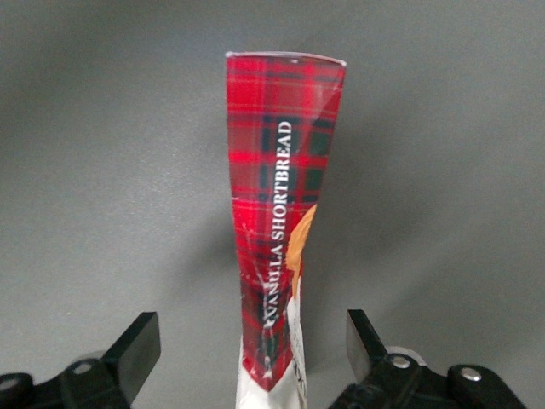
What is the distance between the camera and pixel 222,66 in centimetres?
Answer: About 20.1 cm.
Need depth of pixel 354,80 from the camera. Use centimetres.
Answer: About 20.7 cm.
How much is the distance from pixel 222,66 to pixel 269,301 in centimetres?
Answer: About 14.8 cm.
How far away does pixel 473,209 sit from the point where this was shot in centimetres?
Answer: About 23.1 cm.
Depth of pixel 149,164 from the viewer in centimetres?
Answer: About 21.2 cm.
